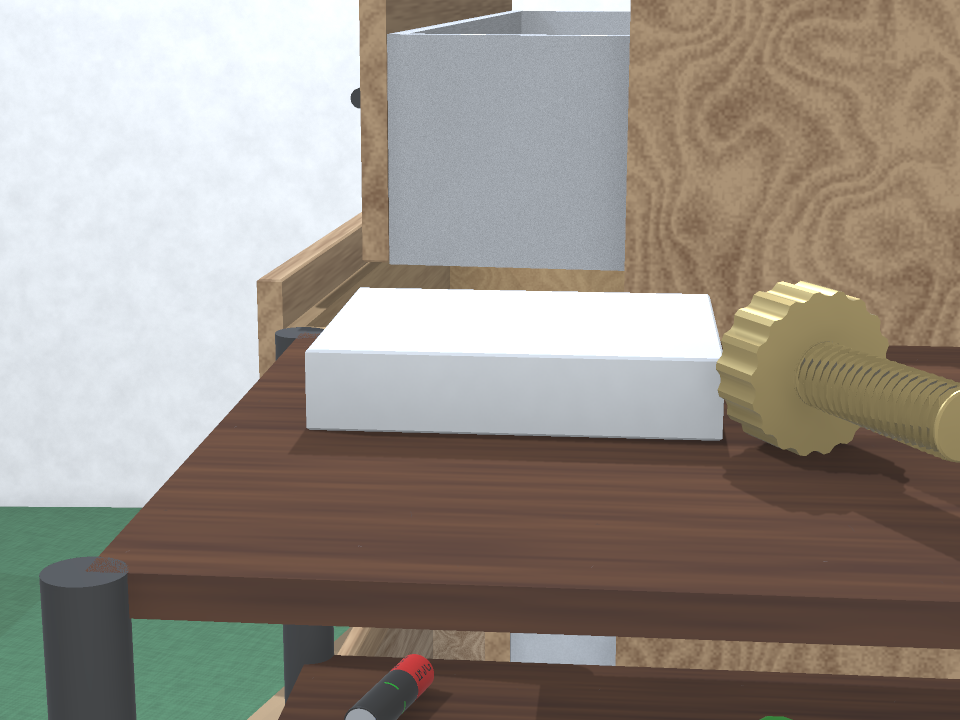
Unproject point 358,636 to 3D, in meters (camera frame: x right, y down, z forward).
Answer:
(-0.077, 0.174, 1.041)

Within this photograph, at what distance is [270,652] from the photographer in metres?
3.176

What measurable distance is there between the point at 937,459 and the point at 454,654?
81.4 cm

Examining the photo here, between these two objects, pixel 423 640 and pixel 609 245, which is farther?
pixel 423 640

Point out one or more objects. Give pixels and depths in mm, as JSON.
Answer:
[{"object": "box", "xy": [518, 364], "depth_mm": 488}, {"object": "battery", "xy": [394, 691], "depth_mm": 598}]

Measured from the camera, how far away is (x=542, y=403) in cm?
49.0

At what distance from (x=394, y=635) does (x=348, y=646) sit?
8.1 cm

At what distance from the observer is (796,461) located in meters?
0.468

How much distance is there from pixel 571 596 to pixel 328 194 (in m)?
3.520

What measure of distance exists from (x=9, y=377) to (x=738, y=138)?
3.480 m

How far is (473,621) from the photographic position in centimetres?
37.6

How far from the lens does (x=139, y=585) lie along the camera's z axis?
0.381 m

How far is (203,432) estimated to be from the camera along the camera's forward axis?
398.2cm

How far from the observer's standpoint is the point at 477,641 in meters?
1.242

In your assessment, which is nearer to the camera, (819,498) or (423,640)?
(819,498)

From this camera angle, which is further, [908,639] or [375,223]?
[375,223]

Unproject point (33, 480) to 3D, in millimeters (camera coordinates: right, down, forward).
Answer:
(-1084, 293, 4014)

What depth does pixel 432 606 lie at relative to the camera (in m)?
0.376
